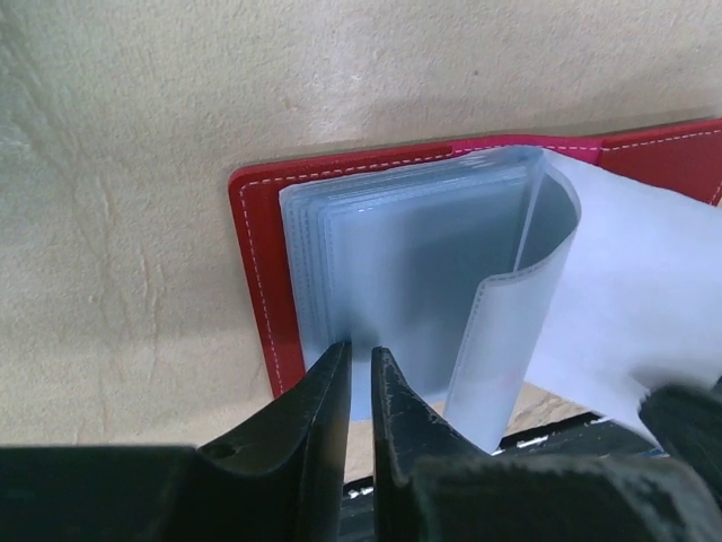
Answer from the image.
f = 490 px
Query: What depth does the camera see the point at x=394, y=108 at? Roughly is fine. Don't use digits.
Result: Twelve centimetres.
Query: For this image, determine the depth of the point at x=596, y=325. Roughly is fine. Don't use digits.
Result: Fifteen centimetres.
Query: Compute the depth of the point at x=244, y=174 in camera coordinates. Roughly is fine. Don't use digits.
Result: Twelve centimetres.
